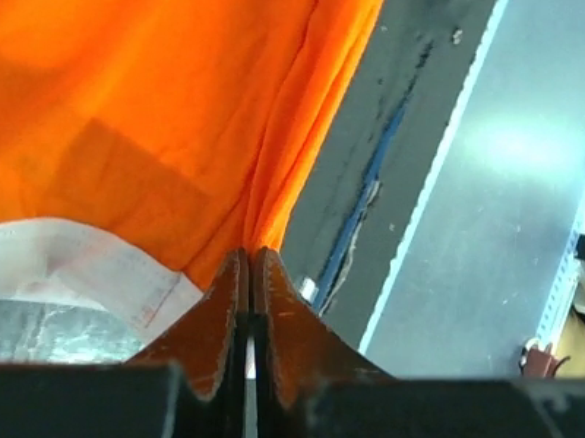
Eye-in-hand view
Q1. Need depth of the spot at pixel (334,158) from the camera.
A. 26 cm
B. 42 cm
A1. A

Q2. For my depth test, please say which of the spot at pixel (496,156) and the spot at pixel (383,253) is the farther object.
A. the spot at pixel (496,156)
B. the spot at pixel (383,253)
A2. A

Q3. i need the depth for the spot at pixel (174,105)
A. 16 cm
B. 8 cm
A3. A

